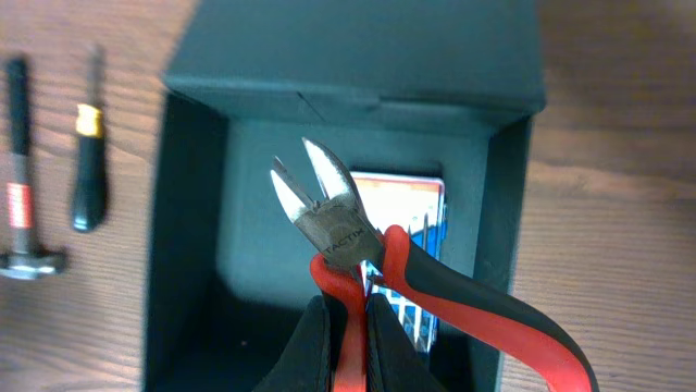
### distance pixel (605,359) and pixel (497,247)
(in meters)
0.130 meters.

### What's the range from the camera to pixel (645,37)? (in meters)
0.236 meters.

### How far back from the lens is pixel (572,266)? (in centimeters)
24.3 centimeters.

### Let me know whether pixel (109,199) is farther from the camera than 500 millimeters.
No.

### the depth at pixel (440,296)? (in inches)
3.4 inches.

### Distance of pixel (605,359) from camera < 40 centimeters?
Yes.

